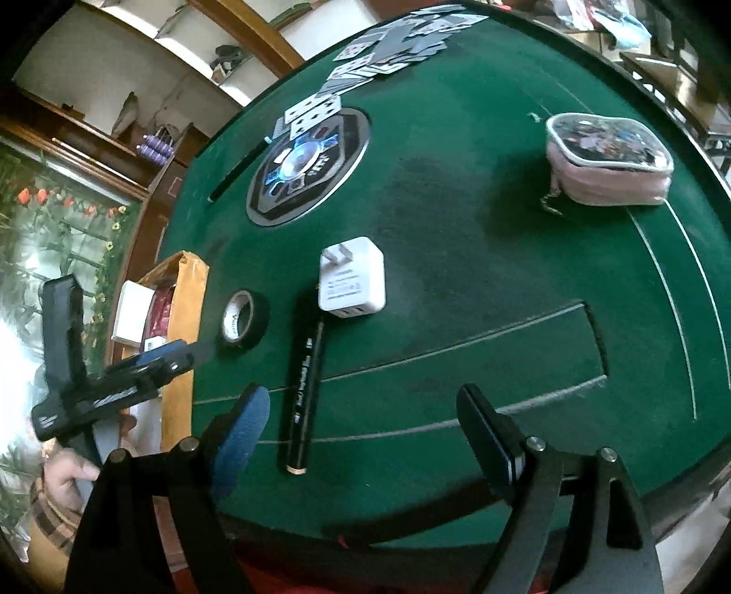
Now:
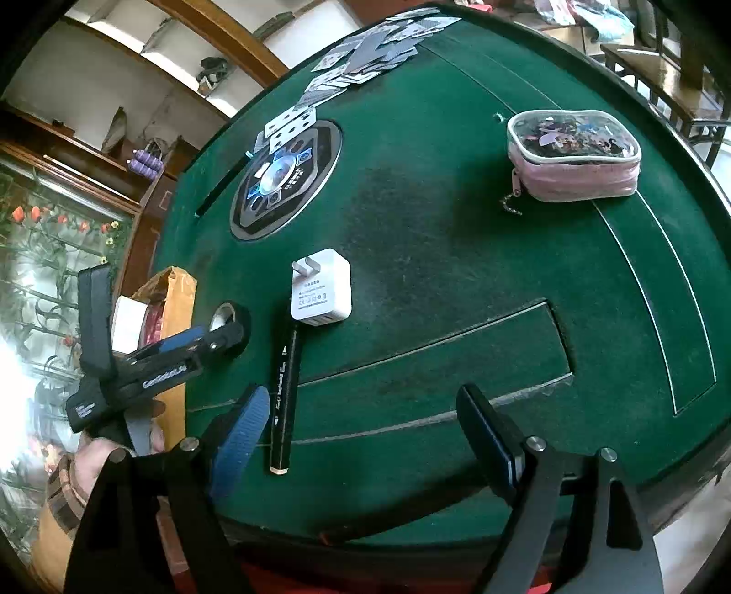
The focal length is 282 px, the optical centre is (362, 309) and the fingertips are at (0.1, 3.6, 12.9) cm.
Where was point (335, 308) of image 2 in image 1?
[369, 300]
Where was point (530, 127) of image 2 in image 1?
[568, 129]
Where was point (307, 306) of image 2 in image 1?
[337, 297]
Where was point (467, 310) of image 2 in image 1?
[505, 308]
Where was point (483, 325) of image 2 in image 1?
[521, 324]
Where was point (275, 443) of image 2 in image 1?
[294, 441]
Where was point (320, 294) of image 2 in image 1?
[353, 284]
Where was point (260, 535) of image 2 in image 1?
[271, 536]
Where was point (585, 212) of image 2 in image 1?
[619, 217]
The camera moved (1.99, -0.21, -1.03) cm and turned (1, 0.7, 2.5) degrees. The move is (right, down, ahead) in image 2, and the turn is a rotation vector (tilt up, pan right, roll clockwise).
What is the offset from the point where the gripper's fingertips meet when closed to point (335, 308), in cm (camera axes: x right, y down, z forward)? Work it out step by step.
Same point in image 1: (369, 300)
Lens distortion: small
Corrected for the turn = (369, 300) rotated by (-1, -0.7, -2.5) degrees = (365, 305)
Disparity in x = 365 - 335 = 30 px
Pixels from centre = 365 - 362 = 3 px
Depth = (focal length · move right - pixels from centre · move ahead) / disparity = (282 · 1.99 - 3 · (-1.03)) / 30 = (561.18 - (-3.09)) / 30 = 564.27 / 30 = 18.8 cm
Right of the camera = (x - centre x) · depth / focal length = (335 - 362) · 18.8 / 282 = -1.8 cm
Down from the camera = (y - centre y) · depth / focal length = (308 - 309) · 18.8 / 282 = -0.1 cm
From the fingertips = (right, down, depth) - fingertips = (-1.8, -0.1, 18.8) - (0.1, 3.6, 12.9) = (-1.9, -3.7, 5.9) cm
Is that point where the fingertips would close? no
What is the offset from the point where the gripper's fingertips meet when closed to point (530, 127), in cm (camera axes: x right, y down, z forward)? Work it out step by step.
Same point in image 1: (568, 129)
Lens distortion: too large to triangulate
Depth ≈ 13.9 cm
Right of the camera ≈ 11.6 cm
Down from the camera ≈ -12.6 cm
From the fingertips = (right, down, depth) - fingertips = (11.6, -12.6, 13.9) - (0.1, 3.6, 12.9) = (11.5, -16.2, 1.0) cm
Is that point where the fingertips would close? no
